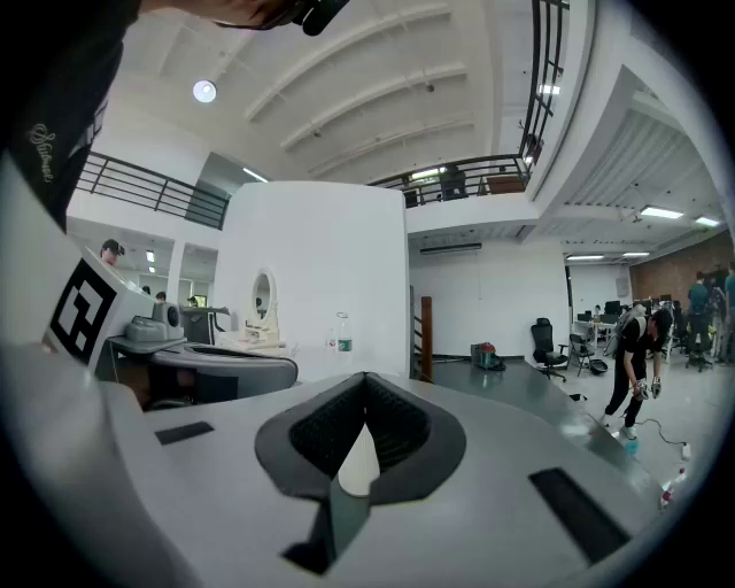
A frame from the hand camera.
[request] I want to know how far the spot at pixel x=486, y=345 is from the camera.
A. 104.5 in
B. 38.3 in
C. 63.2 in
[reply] A
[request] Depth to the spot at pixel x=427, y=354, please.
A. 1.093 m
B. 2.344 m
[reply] B
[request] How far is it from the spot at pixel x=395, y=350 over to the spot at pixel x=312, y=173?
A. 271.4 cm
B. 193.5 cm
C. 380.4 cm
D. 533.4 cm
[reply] D
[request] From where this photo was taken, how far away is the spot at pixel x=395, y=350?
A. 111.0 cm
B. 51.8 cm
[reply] A
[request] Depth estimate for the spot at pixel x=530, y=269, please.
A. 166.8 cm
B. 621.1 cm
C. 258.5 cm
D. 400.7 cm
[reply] C
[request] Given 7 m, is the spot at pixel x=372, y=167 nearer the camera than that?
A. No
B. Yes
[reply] B
